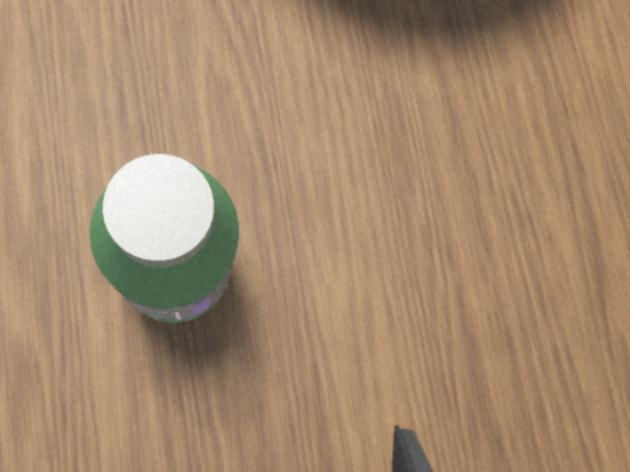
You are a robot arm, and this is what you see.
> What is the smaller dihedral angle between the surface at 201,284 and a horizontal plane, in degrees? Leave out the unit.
63
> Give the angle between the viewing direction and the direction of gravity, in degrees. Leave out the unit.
15
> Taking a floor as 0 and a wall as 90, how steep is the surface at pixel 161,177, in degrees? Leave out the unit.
0
